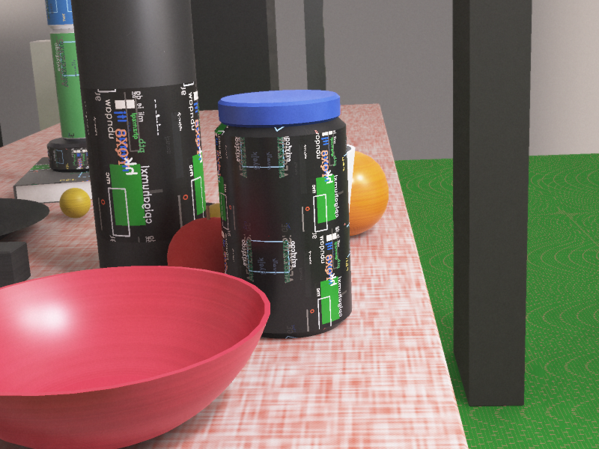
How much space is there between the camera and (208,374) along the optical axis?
393mm

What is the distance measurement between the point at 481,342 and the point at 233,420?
61.85 inches

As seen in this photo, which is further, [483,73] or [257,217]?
[483,73]

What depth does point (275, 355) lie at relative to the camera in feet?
1.73

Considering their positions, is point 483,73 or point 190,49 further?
point 483,73

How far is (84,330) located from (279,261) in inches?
4.93

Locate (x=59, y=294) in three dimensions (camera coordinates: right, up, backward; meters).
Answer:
(-0.146, -0.043, -0.525)

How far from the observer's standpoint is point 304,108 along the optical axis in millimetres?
518

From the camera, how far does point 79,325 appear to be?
0.52 metres

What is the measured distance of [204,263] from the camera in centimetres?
60.2

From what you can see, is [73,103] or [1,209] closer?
[1,209]

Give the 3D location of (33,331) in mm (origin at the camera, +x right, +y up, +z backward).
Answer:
(-157, -63, -509)

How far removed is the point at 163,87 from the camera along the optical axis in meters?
0.63

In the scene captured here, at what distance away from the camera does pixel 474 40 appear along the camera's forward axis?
1781mm

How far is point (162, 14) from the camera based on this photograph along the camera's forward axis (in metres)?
0.62

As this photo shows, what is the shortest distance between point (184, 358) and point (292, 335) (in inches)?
3.13

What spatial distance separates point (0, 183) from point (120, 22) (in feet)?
1.91
